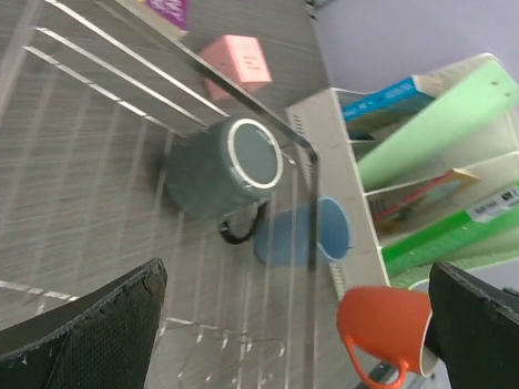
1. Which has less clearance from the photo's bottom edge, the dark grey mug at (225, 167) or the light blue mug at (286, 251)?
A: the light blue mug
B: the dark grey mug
A
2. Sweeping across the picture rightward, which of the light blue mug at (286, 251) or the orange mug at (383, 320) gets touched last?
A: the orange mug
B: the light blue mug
A
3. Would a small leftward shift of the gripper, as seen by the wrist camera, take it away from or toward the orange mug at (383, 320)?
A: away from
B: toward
A
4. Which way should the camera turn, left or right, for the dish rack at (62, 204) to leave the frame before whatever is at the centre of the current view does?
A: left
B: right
B
